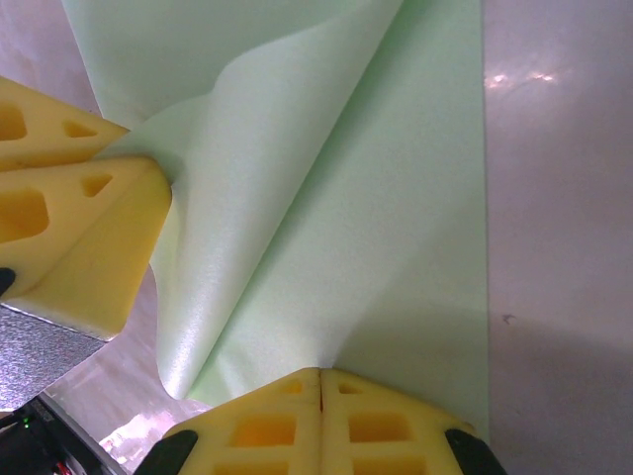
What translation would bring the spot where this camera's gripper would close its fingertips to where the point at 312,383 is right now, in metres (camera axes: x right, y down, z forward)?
(-0.002, -0.006, -0.013)

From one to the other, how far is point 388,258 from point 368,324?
0.016 m

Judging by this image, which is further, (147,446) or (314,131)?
(147,446)

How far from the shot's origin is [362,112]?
6.2 cm

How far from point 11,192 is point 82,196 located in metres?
0.011

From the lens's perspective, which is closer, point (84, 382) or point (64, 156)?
point (64, 156)

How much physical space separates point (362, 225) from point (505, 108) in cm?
3.0

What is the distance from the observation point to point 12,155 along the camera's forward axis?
7.2cm

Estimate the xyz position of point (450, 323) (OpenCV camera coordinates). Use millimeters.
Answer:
(23, 14, 66)

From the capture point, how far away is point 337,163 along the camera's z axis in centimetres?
6.9

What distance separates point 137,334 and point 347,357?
0.353ft

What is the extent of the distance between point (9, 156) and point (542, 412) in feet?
0.341

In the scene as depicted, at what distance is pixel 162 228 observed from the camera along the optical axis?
0.092 metres

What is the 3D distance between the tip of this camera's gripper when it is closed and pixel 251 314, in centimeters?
2.5

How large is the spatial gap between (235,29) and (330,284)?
52 mm

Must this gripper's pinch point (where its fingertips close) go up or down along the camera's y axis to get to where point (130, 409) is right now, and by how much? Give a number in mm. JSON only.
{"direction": "down", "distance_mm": 52}

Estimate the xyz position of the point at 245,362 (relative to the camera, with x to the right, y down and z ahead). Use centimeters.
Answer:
(-2.0, 3.4, 11.0)

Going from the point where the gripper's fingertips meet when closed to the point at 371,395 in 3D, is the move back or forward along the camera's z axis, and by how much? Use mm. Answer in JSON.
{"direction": "back", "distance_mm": 18}

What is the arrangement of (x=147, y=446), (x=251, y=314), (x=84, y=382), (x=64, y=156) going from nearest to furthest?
(x=64, y=156) → (x=251, y=314) → (x=147, y=446) → (x=84, y=382)

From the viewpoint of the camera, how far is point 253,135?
0.232ft

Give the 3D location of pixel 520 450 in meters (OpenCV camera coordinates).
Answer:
(0.036, 0.036, 0.067)

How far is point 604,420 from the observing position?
0.057 meters

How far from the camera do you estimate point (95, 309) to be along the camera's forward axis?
75mm

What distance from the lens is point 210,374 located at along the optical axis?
0.125m

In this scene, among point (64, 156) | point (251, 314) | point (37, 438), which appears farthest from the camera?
point (37, 438)

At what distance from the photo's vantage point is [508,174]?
0.173ft
